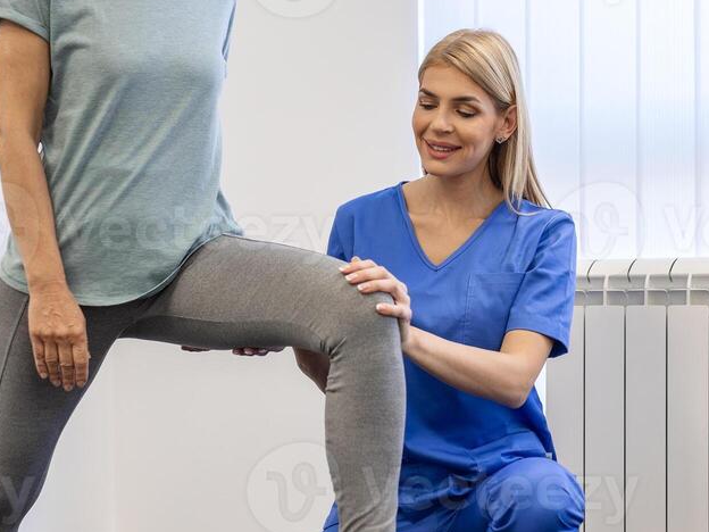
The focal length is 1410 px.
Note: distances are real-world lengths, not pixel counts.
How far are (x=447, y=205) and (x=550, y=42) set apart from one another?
2.46 ft

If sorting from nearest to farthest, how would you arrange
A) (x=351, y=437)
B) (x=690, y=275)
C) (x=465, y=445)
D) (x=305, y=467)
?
(x=351, y=437) < (x=465, y=445) < (x=690, y=275) < (x=305, y=467)

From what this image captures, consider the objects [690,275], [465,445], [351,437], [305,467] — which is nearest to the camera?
[351,437]

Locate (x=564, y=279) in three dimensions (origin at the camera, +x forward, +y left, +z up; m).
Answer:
(2.17, -0.32, -0.02)

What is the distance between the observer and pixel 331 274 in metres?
1.87

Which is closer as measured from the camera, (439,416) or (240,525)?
(439,416)

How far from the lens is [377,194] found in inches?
92.5

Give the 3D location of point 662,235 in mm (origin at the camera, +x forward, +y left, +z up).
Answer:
(2754, -606, 59)

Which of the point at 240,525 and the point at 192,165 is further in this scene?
the point at 240,525

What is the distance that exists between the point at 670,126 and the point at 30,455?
1400mm

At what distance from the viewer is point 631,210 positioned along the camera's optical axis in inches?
110

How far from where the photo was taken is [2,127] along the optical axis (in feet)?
6.58

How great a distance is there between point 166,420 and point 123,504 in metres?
0.24

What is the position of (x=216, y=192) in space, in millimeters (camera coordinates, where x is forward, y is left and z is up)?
(2106, 206, 110)

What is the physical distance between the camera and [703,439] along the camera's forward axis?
2570 millimetres

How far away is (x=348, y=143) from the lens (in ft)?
10.4

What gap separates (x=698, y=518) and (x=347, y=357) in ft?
3.38

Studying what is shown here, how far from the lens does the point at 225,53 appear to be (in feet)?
7.17

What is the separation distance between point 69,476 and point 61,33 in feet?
5.15

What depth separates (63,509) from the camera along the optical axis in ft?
10.8

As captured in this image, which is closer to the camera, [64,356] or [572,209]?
[64,356]

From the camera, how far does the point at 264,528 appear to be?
10.5 feet

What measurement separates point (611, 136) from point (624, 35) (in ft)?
0.67
